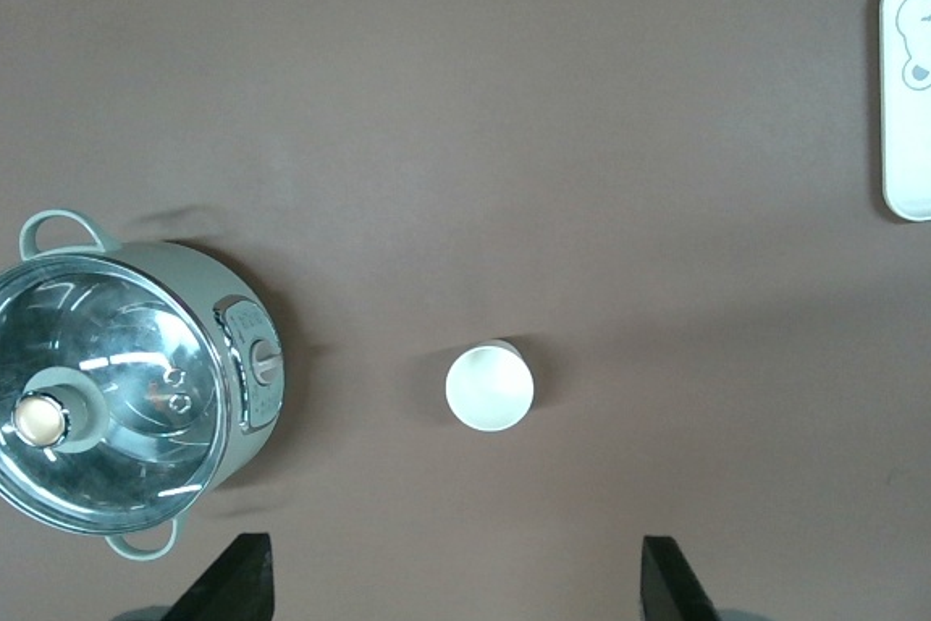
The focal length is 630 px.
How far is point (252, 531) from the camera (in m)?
0.679
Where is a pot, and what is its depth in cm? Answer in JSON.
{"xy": [130, 358], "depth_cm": 56.5}
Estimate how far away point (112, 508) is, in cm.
54.2
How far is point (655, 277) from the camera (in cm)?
60.6
